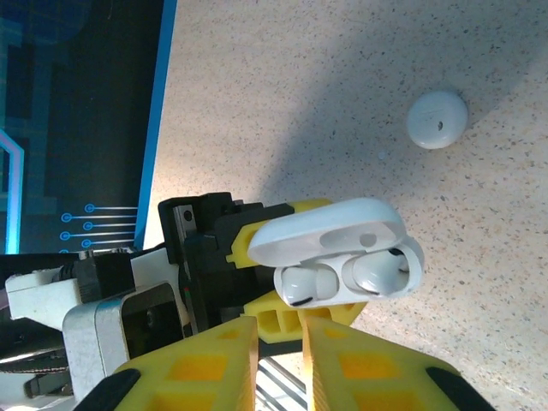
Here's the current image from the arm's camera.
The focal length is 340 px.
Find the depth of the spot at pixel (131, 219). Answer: 72.1 cm
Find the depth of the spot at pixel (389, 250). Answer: 11.9 cm
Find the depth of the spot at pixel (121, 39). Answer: 61.2 cm
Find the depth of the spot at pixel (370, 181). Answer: 34.4 cm
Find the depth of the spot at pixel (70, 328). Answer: 11.3 cm
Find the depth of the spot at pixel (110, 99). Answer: 62.7 cm
